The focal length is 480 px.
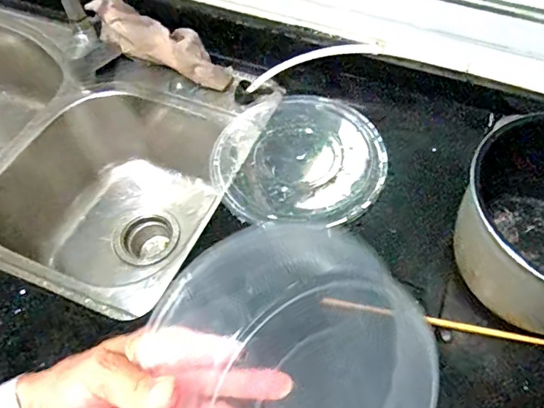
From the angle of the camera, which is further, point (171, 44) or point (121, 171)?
point (121, 171)

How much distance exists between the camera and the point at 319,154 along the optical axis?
0.644m

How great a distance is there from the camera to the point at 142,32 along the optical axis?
0.777 meters

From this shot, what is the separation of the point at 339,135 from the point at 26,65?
0.790 m

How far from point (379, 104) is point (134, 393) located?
1.717ft

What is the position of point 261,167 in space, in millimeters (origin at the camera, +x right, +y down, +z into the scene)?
(-13, -48, 636)

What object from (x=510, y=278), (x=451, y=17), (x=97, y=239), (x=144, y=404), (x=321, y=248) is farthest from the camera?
(x=97, y=239)

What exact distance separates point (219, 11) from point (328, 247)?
0.440 m

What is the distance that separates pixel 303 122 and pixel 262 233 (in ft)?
0.650

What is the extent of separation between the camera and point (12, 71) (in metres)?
1.081

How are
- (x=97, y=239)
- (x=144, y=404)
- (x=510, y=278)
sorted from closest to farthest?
1. (x=144, y=404)
2. (x=510, y=278)
3. (x=97, y=239)

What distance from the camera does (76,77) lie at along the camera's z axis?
76.4 centimetres

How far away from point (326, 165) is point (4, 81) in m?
0.819

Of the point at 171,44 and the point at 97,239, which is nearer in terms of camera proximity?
the point at 171,44

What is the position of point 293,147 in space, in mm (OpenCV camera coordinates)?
(29, -77, 656)

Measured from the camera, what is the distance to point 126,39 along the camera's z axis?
764 millimetres

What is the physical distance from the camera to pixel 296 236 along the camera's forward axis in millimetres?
559

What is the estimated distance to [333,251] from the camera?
1.805 ft

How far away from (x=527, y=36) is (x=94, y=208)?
729 mm

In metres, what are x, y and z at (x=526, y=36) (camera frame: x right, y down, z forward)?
(0.323, -0.213, 0.591)

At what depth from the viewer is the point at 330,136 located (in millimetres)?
658

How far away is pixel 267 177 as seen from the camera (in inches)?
24.74

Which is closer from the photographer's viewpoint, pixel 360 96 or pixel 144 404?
pixel 144 404
